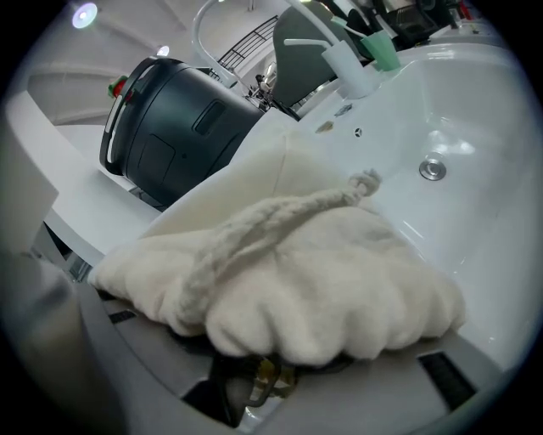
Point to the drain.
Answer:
[431,169]

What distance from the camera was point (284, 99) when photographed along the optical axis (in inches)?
17.55

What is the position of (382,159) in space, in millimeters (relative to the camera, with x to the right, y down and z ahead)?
(164, -83, 142)

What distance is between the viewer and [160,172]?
1.208ft

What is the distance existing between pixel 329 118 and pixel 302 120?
0.225 feet

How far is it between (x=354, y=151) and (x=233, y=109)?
15.25 inches

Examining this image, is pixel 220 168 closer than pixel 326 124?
No

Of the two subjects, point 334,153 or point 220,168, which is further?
point 220,168

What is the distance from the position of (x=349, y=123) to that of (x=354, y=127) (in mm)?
13

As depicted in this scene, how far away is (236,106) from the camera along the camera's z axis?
33.7cm

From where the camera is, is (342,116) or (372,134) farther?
(342,116)

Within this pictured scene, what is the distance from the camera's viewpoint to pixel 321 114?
228 millimetres

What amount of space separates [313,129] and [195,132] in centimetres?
35.6

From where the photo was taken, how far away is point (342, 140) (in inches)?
7.42

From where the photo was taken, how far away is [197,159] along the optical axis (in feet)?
1.238

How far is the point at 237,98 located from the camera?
13.24 inches

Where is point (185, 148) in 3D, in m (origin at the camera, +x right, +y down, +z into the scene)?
(-0.281, -0.223, 0.349)

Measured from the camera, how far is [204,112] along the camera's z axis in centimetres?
31.2
